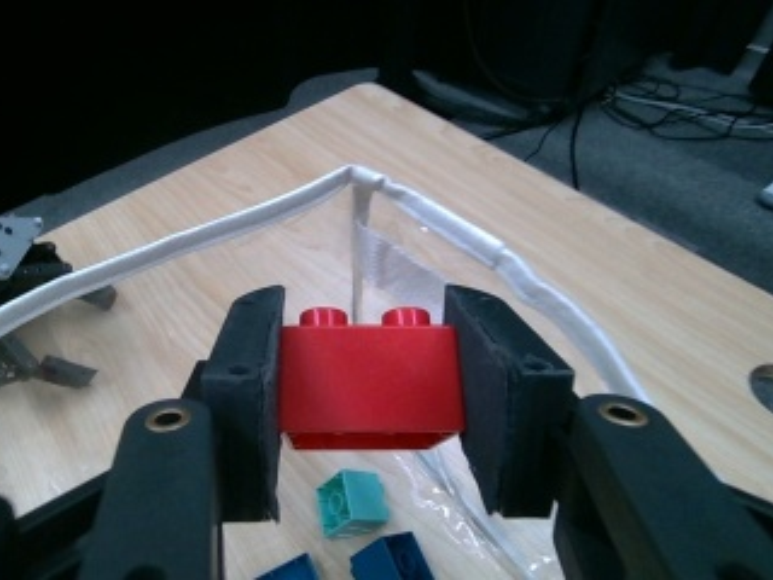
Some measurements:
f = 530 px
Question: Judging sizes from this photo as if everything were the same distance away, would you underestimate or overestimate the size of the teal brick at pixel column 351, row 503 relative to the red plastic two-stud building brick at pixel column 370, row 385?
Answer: underestimate

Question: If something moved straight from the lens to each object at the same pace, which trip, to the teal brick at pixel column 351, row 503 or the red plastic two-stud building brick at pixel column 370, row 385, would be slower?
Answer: the teal brick

